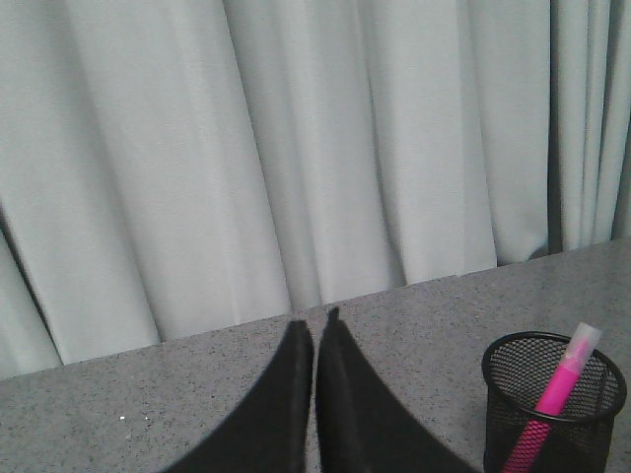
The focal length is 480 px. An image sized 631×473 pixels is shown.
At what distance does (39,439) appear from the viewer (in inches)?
17.94

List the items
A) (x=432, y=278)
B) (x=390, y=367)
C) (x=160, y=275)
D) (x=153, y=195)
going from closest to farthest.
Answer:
(x=390, y=367), (x=153, y=195), (x=160, y=275), (x=432, y=278)

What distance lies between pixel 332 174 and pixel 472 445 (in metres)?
0.30

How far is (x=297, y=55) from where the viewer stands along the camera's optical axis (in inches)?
19.21

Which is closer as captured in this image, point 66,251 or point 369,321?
point 66,251

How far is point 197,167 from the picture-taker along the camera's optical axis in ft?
1.73

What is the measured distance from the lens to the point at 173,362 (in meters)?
0.54

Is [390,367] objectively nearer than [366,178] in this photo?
Yes

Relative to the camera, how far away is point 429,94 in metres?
0.54

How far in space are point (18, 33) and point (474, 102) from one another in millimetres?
457

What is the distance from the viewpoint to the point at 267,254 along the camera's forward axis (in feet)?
1.85

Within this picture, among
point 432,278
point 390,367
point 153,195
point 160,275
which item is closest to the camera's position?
point 390,367

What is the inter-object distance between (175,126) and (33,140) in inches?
5.17

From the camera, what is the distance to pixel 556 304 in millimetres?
568

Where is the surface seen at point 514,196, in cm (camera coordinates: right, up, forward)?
(27.2, 2.8, 67.0)

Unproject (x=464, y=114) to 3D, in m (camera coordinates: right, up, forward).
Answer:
(0.166, 0.114, 0.546)

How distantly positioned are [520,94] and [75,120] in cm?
51.0

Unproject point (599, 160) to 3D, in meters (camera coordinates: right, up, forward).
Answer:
(0.388, 0.078, 0.671)

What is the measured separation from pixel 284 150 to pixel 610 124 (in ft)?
1.45

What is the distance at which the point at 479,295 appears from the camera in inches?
23.72

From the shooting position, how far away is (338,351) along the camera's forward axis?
9.4 centimetres

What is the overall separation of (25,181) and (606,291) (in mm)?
642

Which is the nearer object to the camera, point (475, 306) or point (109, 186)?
point (109, 186)
